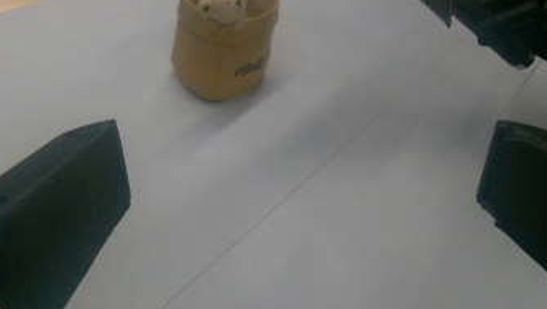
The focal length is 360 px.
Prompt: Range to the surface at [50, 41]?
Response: 31.6 cm.

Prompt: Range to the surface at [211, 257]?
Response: 23.3 cm.

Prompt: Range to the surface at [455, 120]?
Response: 36.4 cm.

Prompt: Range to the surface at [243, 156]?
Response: 28.5 cm.

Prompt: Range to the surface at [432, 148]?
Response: 33.4 cm.

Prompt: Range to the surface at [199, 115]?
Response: 30.0 cm.

